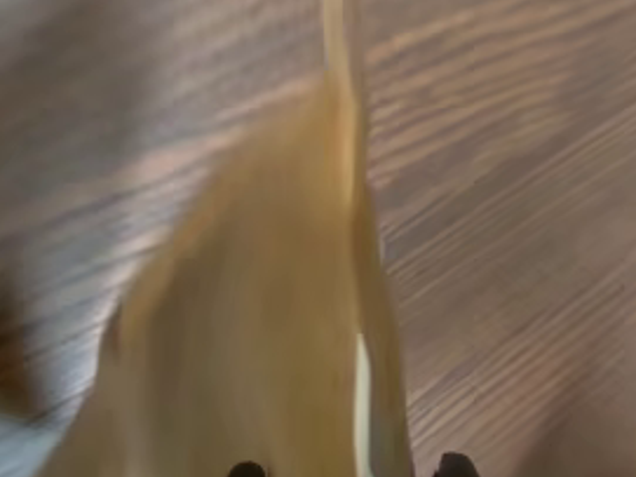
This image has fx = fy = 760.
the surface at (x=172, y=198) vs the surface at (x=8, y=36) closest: surface at (x=8, y=36)
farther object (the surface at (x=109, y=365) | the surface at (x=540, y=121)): surface at (x=540, y=121)
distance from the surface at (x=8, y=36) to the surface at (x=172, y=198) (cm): 7.3
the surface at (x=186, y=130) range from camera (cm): 25.5
